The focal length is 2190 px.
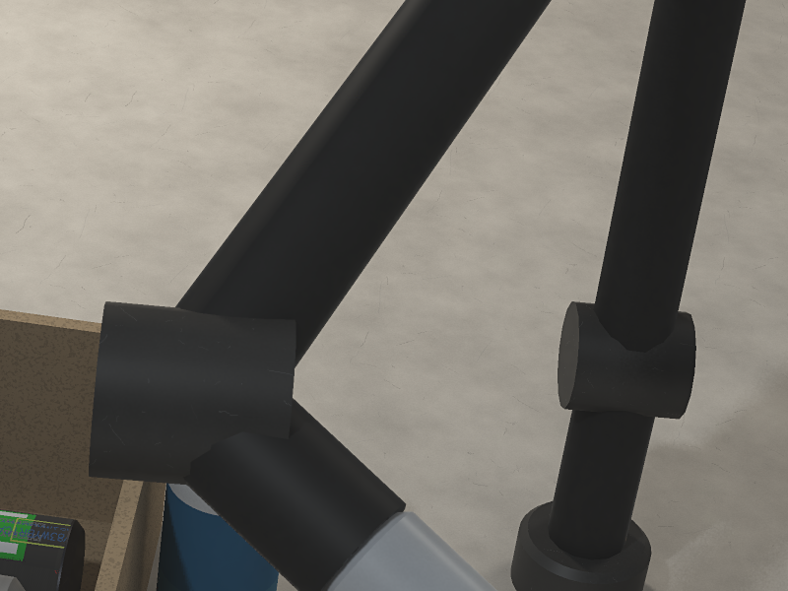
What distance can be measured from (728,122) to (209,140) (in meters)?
0.405

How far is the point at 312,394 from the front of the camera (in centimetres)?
127.5

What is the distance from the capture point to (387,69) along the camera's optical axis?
0.716m

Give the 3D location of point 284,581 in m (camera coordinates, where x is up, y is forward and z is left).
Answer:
(-0.147, 1.127, 0.057)

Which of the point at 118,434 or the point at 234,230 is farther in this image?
the point at 234,230

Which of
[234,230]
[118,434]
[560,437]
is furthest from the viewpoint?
[560,437]

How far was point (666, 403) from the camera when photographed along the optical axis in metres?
1.063

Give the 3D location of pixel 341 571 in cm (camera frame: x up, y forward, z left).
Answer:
(-8.0, 63.7, 1.5)

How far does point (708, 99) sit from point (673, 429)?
34.4 cm

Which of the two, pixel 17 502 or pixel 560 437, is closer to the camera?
pixel 17 502

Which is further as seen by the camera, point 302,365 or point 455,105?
point 302,365

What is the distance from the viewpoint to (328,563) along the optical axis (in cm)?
63.6

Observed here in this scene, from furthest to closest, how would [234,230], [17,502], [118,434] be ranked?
[17,502] > [234,230] > [118,434]

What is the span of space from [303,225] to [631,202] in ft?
1.221

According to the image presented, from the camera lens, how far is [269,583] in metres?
1.036

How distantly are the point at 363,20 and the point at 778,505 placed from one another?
2.100 ft

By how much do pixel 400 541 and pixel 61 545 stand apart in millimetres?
417

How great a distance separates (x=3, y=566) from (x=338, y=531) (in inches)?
16.36

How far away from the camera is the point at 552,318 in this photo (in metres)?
1.382

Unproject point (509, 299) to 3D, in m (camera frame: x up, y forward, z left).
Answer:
(-0.003, 1.395, -0.074)

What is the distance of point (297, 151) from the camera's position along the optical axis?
2.305 feet

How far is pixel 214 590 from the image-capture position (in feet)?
3.349

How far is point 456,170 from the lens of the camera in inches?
60.39
